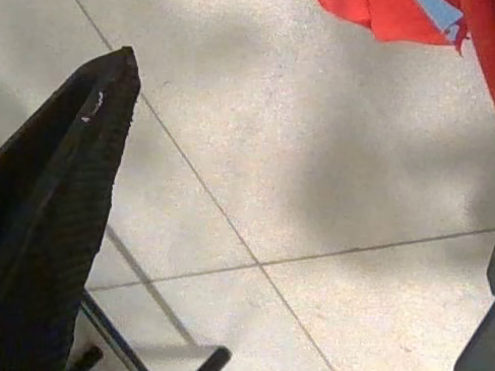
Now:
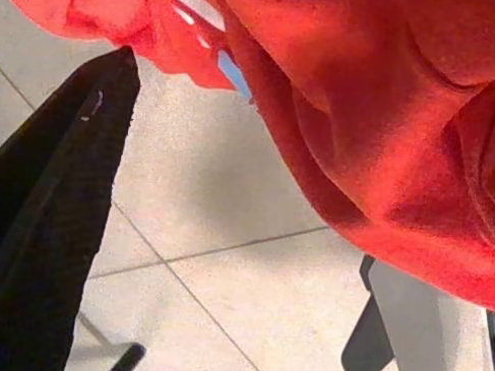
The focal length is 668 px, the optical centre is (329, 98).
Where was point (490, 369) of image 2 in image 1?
out of view
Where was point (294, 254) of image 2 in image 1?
[393, 265]
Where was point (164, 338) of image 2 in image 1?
[251, 344]
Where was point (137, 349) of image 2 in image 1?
[223, 352]
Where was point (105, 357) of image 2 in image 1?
[190, 358]
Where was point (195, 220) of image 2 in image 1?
[295, 223]
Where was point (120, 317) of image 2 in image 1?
[209, 319]
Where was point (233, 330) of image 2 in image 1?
[322, 341]
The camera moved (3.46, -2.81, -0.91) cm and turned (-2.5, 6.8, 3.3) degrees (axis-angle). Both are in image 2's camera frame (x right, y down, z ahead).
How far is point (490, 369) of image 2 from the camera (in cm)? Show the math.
In image 1: out of view, so can't triangulate
Depth ~ 42.8 cm
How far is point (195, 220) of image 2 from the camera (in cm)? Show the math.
In image 1: (295, 223)
Lens distortion: small
Corrected for the turn = (295, 223) rotated by (2.5, -6.8, -3.3) degrees = (222, 198)
Parallax in x = 222 - 195 = 27 px
Pixels from centre = 222 - 329 = -107 px
Depth = (focal length * move right - pixels from centre * move ahead) / parallax = (668 * 3.46 - (-107) * (-0.91)) / 27 = (2311.28 - 97.37) / 27 = 2213.91 / 27 = 82.0 cm
